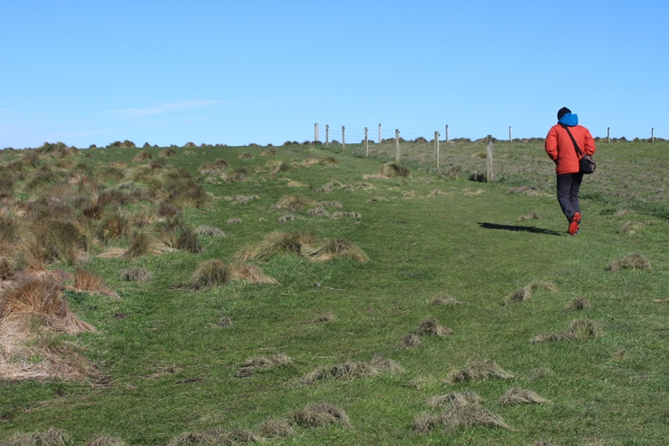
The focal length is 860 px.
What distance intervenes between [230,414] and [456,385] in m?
1.92

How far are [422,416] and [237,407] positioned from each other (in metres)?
1.70

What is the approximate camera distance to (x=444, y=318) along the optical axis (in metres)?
10.2

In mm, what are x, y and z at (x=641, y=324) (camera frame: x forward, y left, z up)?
(9181, -3294, -1095)

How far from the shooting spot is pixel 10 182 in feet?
90.9

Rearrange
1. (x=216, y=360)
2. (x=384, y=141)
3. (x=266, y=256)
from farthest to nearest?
(x=384, y=141)
(x=266, y=256)
(x=216, y=360)

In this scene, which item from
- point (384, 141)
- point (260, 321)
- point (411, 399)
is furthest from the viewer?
point (384, 141)

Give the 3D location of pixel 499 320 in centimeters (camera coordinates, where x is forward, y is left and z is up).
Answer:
(997, -191, -113)

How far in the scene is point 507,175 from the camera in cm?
3023

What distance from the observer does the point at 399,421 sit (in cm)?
653

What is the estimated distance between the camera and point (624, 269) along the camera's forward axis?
12.4 meters

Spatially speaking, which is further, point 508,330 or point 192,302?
point 192,302

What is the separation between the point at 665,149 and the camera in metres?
53.2

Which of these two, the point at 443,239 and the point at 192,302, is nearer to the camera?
the point at 192,302

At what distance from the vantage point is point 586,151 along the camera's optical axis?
50.8 feet

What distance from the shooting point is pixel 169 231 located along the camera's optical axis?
16.9 metres

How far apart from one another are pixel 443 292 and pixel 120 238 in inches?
306

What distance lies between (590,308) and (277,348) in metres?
3.73

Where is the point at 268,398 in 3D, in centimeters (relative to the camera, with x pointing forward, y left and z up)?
(741, 56, -150)

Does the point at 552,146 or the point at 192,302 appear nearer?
the point at 192,302

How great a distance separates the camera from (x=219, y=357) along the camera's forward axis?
9201mm

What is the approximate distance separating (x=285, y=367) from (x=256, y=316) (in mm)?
2745

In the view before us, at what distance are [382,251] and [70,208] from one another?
8155 millimetres
